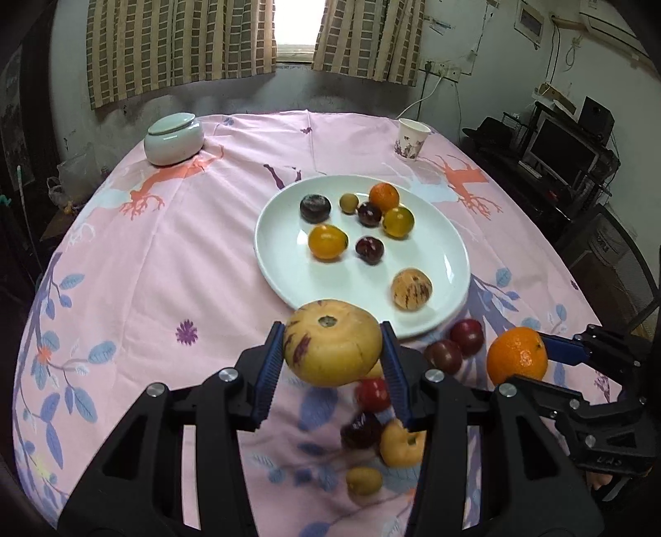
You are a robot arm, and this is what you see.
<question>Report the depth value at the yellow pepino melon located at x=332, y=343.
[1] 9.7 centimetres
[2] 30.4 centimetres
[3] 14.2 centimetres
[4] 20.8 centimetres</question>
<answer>[1]</answer>
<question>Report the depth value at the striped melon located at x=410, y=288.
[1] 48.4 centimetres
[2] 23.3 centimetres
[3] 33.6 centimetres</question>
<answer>[2]</answer>
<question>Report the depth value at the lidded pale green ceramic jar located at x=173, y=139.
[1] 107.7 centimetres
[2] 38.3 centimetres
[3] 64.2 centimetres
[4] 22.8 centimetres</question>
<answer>[2]</answer>
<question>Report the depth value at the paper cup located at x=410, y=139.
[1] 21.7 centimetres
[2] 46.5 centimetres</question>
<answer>[2]</answer>
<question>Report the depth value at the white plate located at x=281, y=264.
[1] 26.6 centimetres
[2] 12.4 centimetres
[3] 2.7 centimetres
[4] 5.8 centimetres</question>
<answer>[1]</answer>
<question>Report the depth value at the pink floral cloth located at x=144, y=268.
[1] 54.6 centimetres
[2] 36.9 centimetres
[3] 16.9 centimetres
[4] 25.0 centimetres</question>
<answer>[4]</answer>
